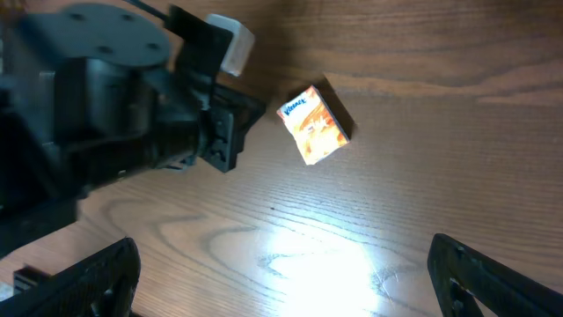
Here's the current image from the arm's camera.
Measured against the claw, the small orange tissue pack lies right.
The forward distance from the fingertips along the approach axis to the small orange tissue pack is 224 millimeters.
